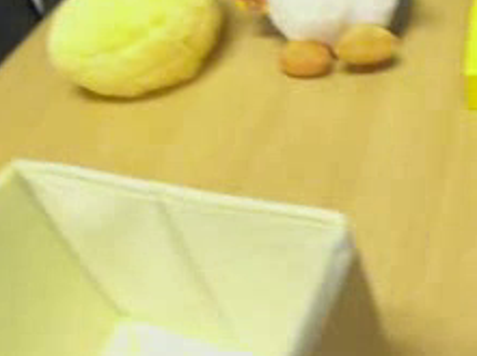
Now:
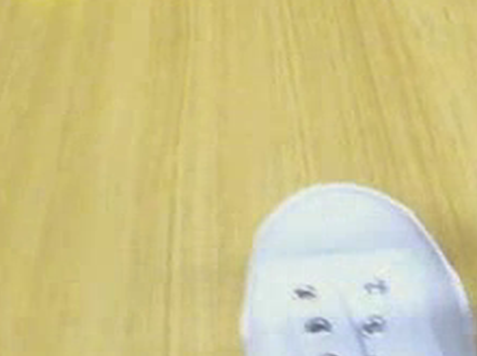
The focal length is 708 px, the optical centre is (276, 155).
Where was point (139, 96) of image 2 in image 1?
out of view
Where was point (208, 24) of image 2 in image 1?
out of view
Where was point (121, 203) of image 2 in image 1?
out of view
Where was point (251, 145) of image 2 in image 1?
out of view
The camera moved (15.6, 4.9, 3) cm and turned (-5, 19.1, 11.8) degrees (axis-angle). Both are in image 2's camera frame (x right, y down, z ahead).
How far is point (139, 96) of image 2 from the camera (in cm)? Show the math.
In image 1: out of view, so can't triangulate
Depth ≈ 40.5 cm
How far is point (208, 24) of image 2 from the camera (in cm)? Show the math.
In image 1: out of view, so can't triangulate
Depth ≈ 44.1 cm
